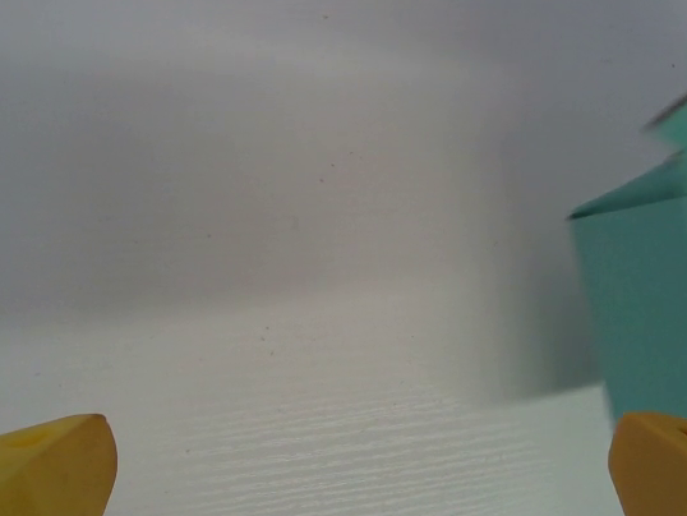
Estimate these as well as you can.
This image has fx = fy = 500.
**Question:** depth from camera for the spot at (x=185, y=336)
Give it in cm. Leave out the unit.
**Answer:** 18.6

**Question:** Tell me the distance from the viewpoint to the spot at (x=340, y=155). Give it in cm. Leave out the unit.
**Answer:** 21.8

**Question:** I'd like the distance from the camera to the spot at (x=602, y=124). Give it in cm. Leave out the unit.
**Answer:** 26.4

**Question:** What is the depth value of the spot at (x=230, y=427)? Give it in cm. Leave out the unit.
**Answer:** 18.4

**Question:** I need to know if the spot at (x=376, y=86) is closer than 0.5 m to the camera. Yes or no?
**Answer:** Yes

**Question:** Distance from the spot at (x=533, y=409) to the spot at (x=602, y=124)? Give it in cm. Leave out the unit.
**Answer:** 15.6

